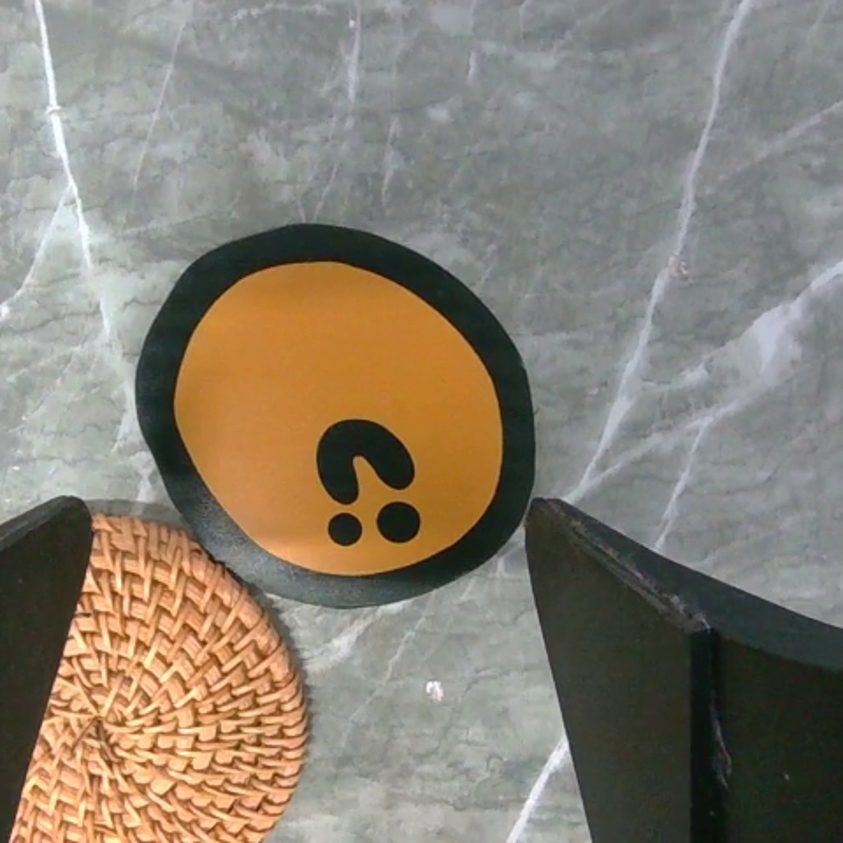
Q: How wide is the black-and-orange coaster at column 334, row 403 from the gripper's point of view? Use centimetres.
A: 8.3
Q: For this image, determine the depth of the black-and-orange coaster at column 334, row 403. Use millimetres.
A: 170
